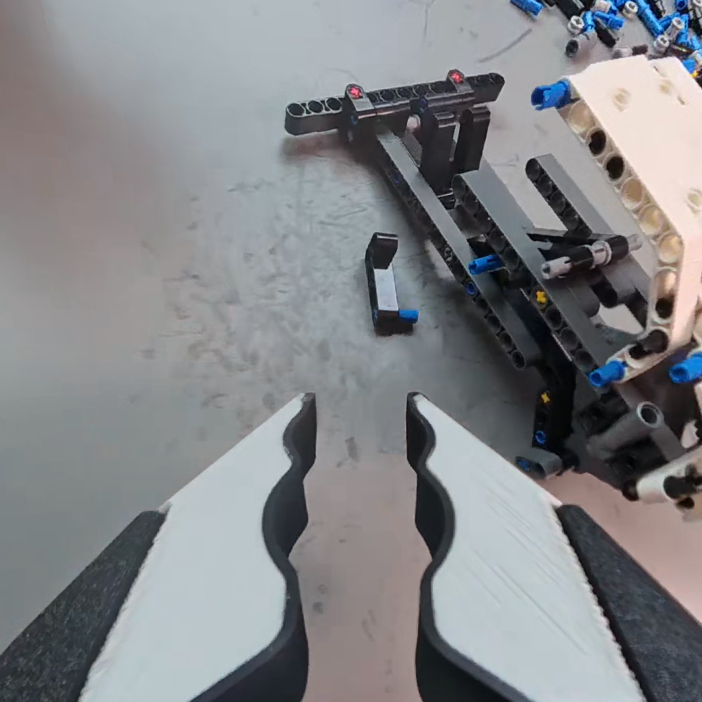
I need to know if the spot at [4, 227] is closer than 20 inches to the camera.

Yep

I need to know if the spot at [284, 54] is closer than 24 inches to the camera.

Yep

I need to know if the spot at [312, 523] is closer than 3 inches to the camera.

Nope

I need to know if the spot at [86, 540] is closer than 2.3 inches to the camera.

Nope

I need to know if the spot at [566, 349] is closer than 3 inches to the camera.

Nope

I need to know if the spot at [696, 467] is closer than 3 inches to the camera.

Nope

